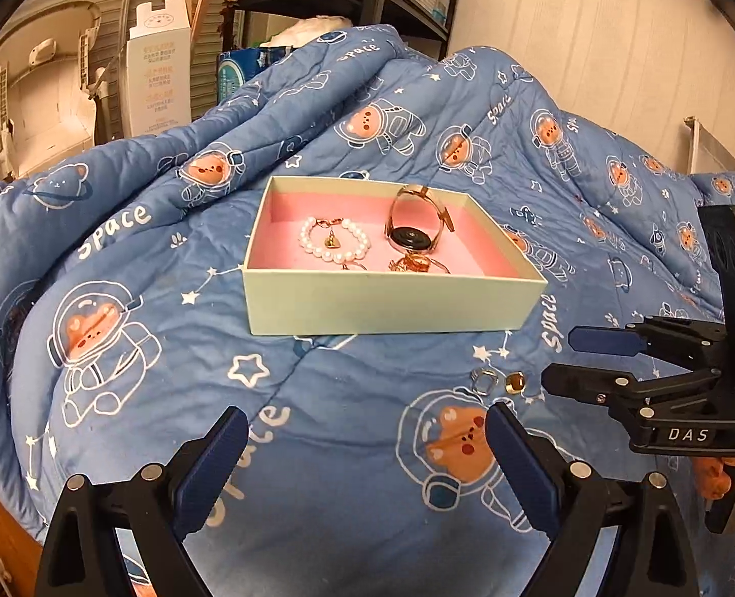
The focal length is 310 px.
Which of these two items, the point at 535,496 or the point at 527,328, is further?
the point at 527,328

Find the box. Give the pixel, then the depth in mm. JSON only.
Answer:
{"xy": [394, 308], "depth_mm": 187}

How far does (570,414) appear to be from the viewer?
0.169 m

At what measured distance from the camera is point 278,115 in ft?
1.003

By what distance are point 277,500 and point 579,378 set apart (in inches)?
6.30

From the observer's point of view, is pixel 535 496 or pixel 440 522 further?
pixel 440 522

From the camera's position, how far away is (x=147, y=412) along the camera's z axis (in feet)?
0.403

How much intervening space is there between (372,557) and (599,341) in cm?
19.2

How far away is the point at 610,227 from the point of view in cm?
46.2

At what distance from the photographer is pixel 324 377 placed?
171mm

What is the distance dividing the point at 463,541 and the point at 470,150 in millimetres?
464

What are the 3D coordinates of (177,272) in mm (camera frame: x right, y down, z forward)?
(-144, -22, 205)

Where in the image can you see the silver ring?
(483, 381)

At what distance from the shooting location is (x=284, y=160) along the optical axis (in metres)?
0.349

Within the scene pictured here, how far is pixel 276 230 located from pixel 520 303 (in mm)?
218

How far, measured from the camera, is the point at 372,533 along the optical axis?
0.106 metres

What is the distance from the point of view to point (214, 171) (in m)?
0.275

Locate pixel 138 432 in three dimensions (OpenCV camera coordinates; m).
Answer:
(-0.114, 0.064, 0.113)

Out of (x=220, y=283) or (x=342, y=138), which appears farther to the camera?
(x=342, y=138)
